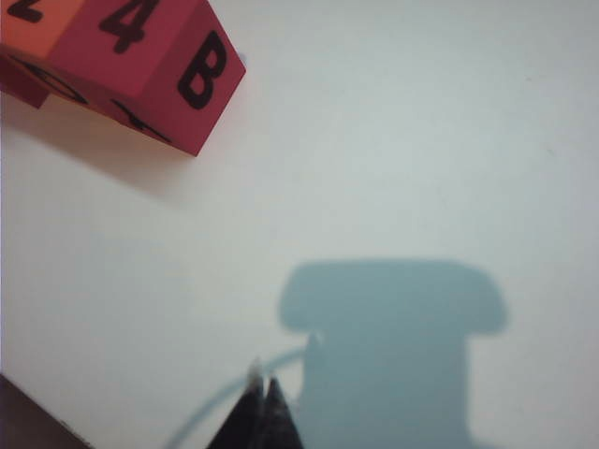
Looking at this photo, what's the depth of the spot at pixel x=255, y=179?
A. 19.2 centimeters
B. 9.5 centimeters
C. 4.7 centimeters
D. 38.9 centimeters
A.
distance the end block near x=154, y=65 and the spot at pixel x=450, y=202
A. 6.2 centimeters
B. 3.1 centimeters
C. 12.6 centimeters
C.
what depth is the end block near x=154, y=65 at
A. 33.4 centimeters
B. 16.1 centimeters
C. 3.7 centimeters
D. 7.7 centimeters
B.
What's the range from the camera to the spot at pixel x=328, y=245?
A. 17.6 centimeters
B. 9.5 centimeters
C. 32.5 centimeters
A.
Work out whether the spot at pixel x=15, y=265 or the spot at pixel x=450, y=202 is the more distant one.
A. the spot at pixel x=15, y=265
B. the spot at pixel x=450, y=202
A.
Depth estimate for the spot at pixel x=184, y=102, please.
A. 30.9 centimeters
B. 18.1 centimeters
C. 52.9 centimeters
D. 10.6 centimeters
B.
Compute the depth of the spot at pixel x=561, y=64 in camera coordinates.
A. 32.5 centimeters
B. 17.8 centimeters
C. 9.7 centimeters
D. 59.3 centimeters
B.
